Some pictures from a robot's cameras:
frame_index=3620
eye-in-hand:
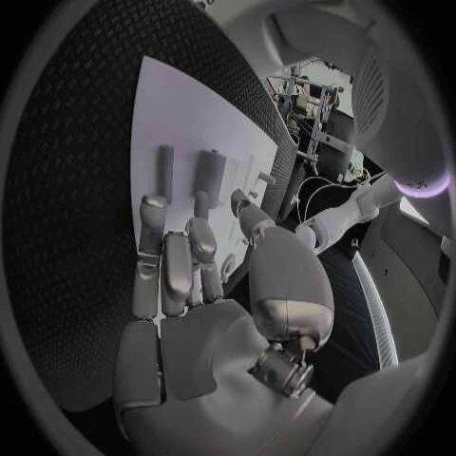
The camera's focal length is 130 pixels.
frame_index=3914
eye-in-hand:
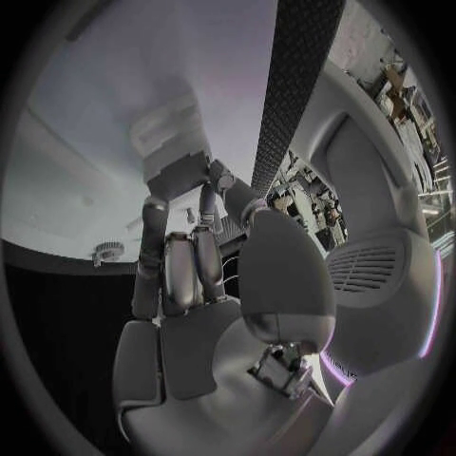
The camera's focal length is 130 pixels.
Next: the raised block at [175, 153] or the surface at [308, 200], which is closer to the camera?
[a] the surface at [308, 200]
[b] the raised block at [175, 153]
b
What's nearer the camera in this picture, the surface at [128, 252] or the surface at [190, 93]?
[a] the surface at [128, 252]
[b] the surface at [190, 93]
b
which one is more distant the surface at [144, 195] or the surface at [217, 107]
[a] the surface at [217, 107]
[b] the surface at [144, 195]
b
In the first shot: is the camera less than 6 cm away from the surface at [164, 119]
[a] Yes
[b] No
b
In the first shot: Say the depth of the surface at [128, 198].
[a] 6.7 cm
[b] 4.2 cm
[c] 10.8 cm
c
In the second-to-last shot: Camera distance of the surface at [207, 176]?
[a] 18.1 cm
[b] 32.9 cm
a
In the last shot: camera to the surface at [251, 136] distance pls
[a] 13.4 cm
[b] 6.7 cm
a
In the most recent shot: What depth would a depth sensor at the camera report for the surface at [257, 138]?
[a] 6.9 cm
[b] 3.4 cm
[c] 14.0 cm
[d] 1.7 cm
c
